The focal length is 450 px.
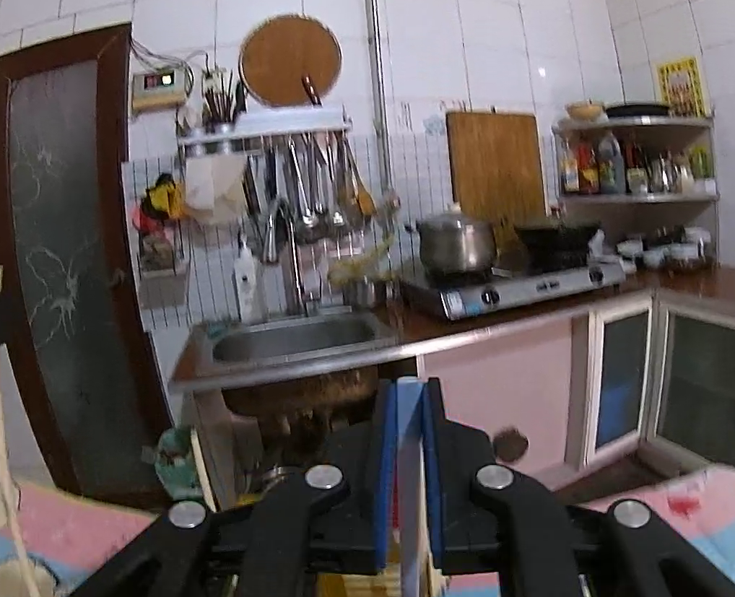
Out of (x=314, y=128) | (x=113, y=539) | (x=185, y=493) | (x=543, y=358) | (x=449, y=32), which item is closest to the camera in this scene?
(x=113, y=539)

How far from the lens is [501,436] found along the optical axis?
4.274 feet

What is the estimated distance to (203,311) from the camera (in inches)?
59.12

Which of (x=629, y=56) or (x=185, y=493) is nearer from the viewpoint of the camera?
(x=185, y=493)

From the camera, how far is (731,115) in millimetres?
1273

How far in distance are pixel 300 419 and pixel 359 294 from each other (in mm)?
485

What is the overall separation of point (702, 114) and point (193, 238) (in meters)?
2.15

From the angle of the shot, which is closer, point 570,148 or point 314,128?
point 314,128

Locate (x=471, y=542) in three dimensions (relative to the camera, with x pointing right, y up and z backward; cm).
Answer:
(1.6, -4.0, -6.3)

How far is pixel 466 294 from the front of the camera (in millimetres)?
1205

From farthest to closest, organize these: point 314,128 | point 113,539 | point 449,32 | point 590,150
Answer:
1. point 590,150
2. point 449,32
3. point 314,128
4. point 113,539

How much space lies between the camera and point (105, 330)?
143.2 cm

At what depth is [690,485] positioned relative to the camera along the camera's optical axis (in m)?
0.38

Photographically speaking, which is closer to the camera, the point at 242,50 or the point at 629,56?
the point at 242,50

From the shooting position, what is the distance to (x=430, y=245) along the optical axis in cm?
133.9

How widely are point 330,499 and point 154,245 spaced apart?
136.0 centimetres

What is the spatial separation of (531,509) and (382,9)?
1811 millimetres

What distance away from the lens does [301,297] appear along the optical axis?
4.955 feet

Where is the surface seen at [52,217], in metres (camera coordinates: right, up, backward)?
(-1.163, 0.273, -1.311)

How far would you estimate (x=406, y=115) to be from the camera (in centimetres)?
157.3

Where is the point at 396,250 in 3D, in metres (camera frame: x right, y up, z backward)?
(0.106, 0.176, -1.617)

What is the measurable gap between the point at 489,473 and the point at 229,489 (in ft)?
4.12

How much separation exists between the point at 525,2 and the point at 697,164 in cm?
107.9
